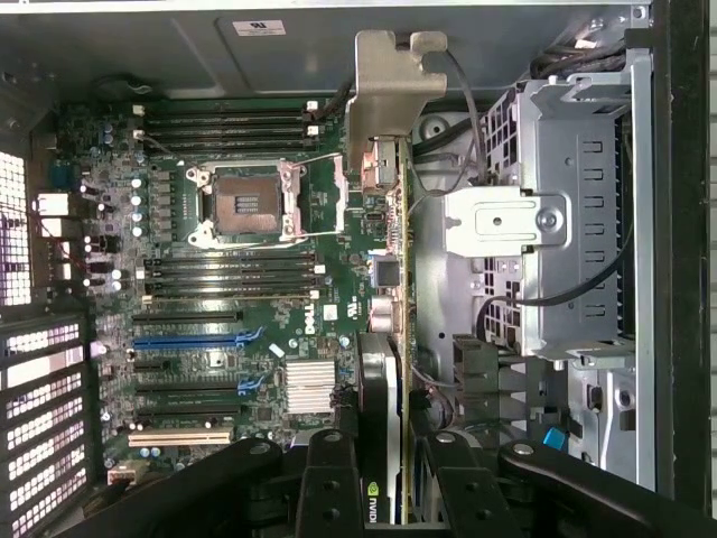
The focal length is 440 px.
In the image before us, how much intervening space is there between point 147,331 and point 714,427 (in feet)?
1.33

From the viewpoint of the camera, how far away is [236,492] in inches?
3.53

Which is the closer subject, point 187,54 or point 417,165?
point 187,54

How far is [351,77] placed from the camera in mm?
342

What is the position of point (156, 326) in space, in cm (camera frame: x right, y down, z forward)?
(-17.4, 4.5, 37.9)

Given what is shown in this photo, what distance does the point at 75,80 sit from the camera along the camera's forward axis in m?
0.34

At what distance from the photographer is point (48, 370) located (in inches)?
12.94

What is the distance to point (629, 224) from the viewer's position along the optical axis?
305mm

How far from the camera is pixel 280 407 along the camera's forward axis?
384mm

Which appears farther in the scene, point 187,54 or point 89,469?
point 89,469

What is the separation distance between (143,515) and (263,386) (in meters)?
0.32

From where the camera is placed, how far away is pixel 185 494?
8.2cm

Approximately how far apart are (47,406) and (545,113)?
412mm

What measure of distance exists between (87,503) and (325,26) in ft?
1.21

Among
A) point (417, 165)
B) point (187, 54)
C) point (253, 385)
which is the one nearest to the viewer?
point (187, 54)

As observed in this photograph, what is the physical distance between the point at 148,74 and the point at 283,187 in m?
0.13

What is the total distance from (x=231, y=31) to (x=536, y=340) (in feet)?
0.94

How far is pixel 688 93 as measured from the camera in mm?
235

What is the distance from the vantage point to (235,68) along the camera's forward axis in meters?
0.33

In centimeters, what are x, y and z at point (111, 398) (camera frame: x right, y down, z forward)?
(-21.4, 10.8, 38.1)

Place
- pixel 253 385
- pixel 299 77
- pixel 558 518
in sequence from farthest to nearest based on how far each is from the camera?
pixel 253 385, pixel 299 77, pixel 558 518

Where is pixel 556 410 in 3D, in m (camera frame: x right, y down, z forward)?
(0.139, 0.095, 0.305)

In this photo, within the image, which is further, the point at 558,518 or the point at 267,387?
the point at 267,387
